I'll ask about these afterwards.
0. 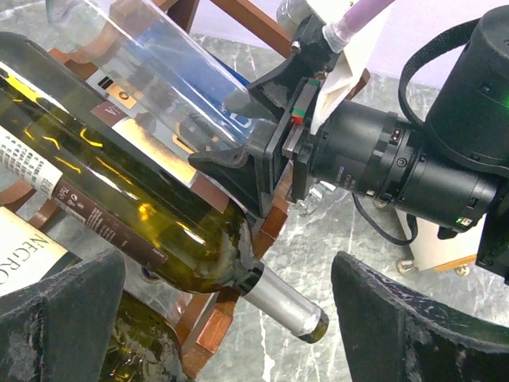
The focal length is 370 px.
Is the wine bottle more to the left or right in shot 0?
left

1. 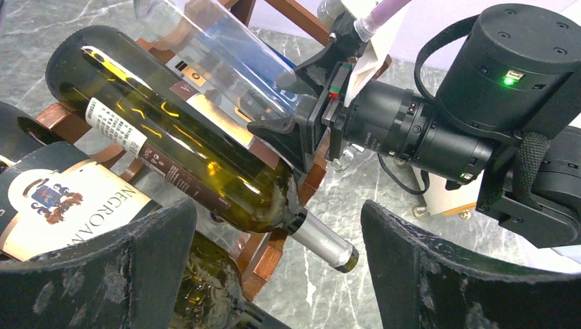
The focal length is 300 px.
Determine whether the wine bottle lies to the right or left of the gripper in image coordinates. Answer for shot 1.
left

